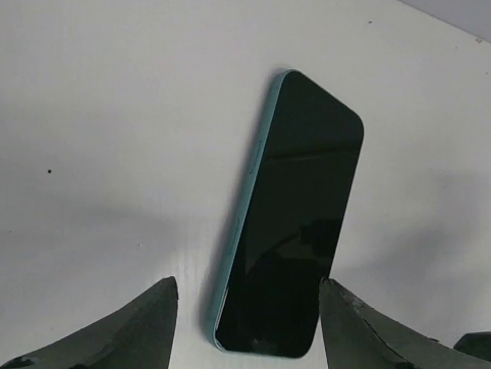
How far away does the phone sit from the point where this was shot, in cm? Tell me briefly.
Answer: 21.3 cm from the camera.
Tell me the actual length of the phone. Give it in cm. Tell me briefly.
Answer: It measures roughly 14.7 cm.
